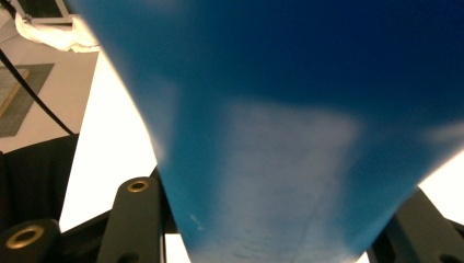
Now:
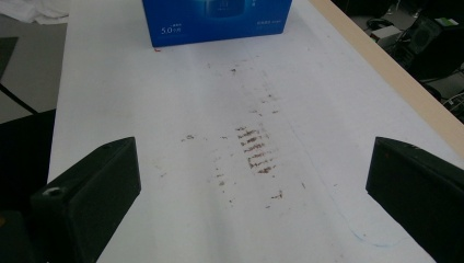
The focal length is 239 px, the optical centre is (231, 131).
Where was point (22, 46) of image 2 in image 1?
[57, 72]
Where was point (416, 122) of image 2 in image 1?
out of view
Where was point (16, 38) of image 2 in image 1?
[53, 65]
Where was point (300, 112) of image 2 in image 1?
hidden
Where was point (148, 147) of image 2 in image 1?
hidden
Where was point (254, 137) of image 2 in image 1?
hidden
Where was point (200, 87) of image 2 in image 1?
hidden
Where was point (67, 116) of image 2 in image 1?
[92, 140]
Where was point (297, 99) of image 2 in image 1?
hidden
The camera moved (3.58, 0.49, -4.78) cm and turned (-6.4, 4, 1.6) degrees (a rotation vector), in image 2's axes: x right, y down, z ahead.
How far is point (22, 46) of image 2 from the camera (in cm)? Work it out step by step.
Match in image 1: (57, 72)
Lens distortion: small
With the camera's turn undone = (57, 72) rotated by (6.4, -4, -1.6) degrees = (21, 44)
Shift in y = 44 − 46 = -2 px, too small to triangulate
Depth ≈ 141.5 cm
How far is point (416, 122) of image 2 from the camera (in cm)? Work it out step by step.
Match in image 1: out of view, so can't triangulate
Depth ≈ 34.8 cm
